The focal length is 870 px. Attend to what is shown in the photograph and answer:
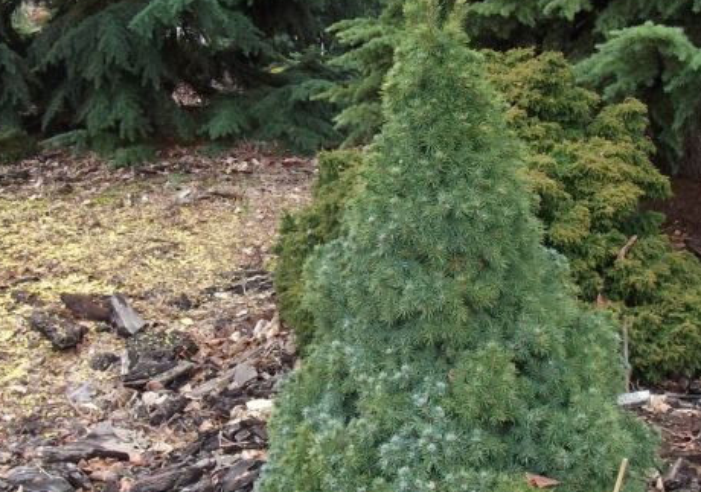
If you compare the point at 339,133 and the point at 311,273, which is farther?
the point at 339,133

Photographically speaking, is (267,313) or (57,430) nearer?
(57,430)

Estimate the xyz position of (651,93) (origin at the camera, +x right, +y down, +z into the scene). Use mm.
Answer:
(1449, -734, 4179)

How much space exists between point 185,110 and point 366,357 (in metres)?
5.61

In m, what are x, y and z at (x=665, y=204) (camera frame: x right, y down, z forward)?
(1.72, -0.22, 4.73)

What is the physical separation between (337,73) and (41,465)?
17.3ft

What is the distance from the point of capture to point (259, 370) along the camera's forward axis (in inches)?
145

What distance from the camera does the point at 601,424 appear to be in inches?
78.3

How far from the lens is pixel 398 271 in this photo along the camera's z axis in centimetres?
204

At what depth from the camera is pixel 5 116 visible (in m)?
7.21

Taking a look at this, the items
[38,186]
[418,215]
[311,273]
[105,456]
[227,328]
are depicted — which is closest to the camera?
[418,215]

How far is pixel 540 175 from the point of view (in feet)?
10.7

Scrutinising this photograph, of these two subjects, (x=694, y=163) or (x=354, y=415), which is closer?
(x=354, y=415)

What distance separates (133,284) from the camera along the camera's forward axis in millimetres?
4583

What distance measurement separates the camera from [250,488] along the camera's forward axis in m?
2.85

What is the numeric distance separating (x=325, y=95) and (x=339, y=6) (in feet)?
10.6

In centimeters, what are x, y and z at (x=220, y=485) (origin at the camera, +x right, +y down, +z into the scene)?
(-43, 79, 290)

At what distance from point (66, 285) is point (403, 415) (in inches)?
119

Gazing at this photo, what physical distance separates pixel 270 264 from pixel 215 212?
3.58 ft

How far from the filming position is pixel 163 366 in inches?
148

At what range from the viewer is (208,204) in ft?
19.2

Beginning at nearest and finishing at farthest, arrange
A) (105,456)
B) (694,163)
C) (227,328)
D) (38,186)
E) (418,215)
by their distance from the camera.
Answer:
(418,215), (105,456), (227,328), (694,163), (38,186)

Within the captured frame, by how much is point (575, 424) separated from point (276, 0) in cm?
622
